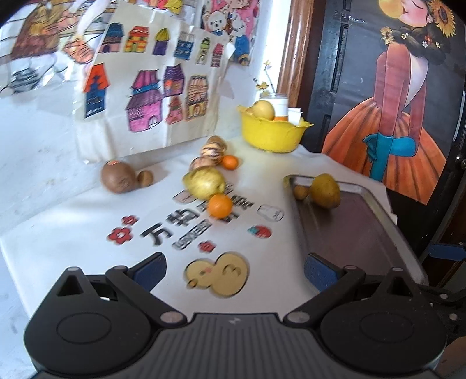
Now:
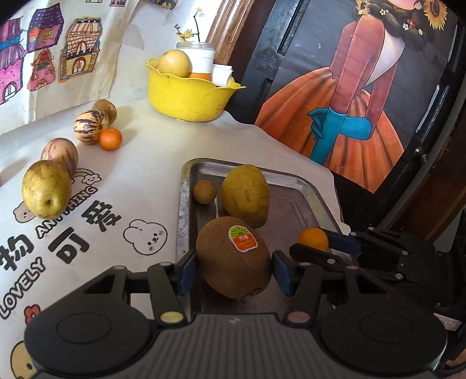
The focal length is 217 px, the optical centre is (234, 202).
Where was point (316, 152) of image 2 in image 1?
[374, 173]
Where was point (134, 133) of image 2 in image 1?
[242, 160]
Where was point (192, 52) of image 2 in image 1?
[273, 101]
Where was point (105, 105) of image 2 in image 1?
[218, 139]
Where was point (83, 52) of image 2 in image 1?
[198, 101]
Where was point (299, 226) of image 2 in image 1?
[360, 213]
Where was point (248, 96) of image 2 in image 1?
[314, 131]
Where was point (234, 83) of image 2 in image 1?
[304, 122]
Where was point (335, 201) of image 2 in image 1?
[387, 203]
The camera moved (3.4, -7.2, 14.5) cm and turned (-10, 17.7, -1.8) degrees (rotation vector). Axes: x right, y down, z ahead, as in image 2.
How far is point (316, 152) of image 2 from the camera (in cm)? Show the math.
In image 1: (374, 173)
Lens distortion: too large to triangulate
Depth ≈ 76.6 cm
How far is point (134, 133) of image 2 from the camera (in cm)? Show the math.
In image 1: (242, 160)
Lens distortion: too large to triangulate
Depth ≈ 31.1 cm
